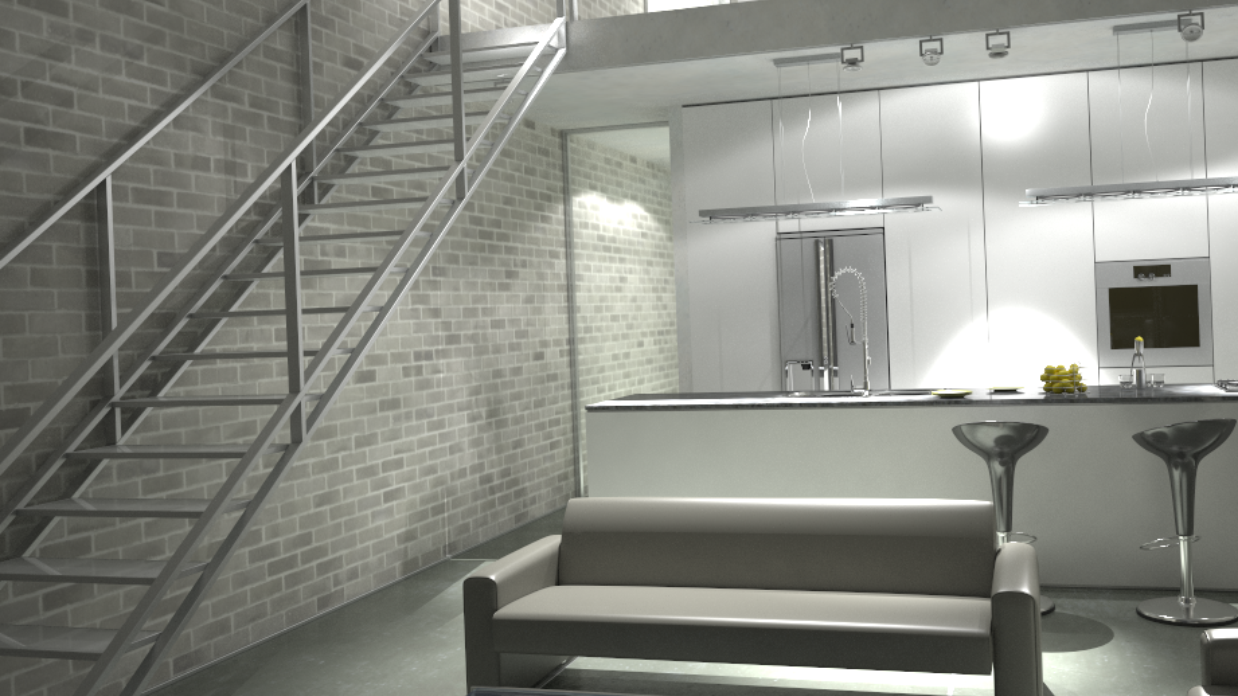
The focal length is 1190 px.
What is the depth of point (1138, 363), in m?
6.537
